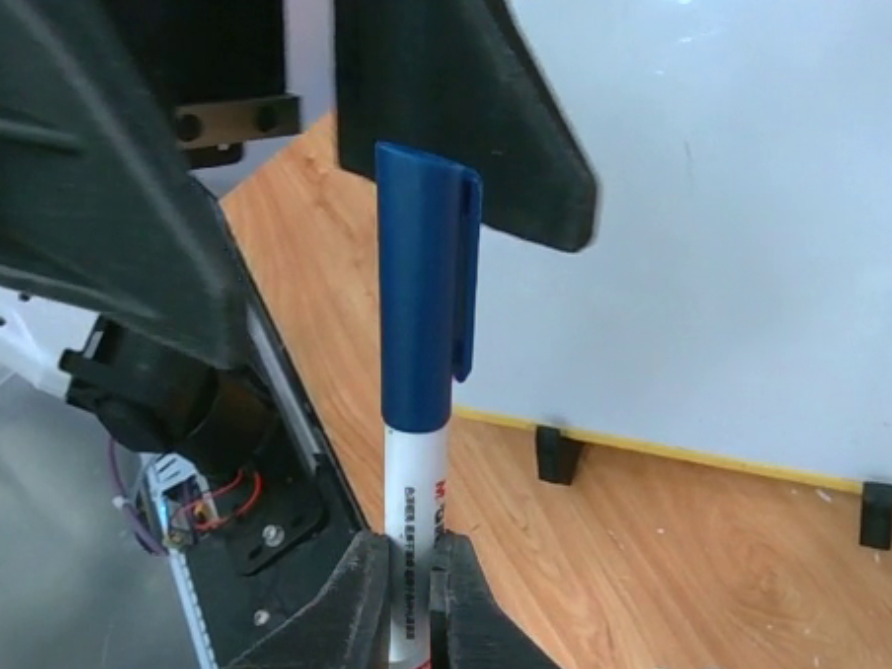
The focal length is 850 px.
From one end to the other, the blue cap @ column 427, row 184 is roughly 0.04 metres.
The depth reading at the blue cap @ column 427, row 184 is 0.11 metres.
